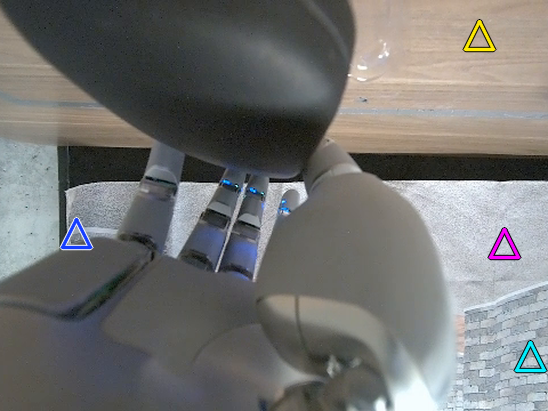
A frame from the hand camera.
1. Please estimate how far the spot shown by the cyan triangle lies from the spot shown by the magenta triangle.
Approx. 9.2 inches
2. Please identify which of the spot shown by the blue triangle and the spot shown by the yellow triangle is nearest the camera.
The spot shown by the yellow triangle
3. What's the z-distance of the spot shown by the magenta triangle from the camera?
Approx. 20.2 inches
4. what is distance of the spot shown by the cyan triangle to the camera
Approx. 20.3 inches
